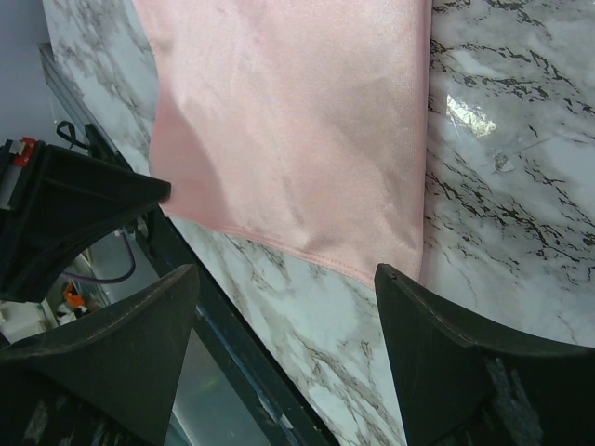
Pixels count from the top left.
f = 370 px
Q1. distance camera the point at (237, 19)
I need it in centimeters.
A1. 22.0 centimeters.

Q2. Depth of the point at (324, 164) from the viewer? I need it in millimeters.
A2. 208 millimeters.

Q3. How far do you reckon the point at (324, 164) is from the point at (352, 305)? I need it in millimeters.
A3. 94 millimeters.

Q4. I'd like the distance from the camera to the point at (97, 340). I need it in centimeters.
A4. 7.7 centimeters.

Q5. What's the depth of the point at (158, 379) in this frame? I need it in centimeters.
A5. 10.8 centimeters.

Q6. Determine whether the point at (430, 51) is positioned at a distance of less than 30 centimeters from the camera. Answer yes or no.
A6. Yes.

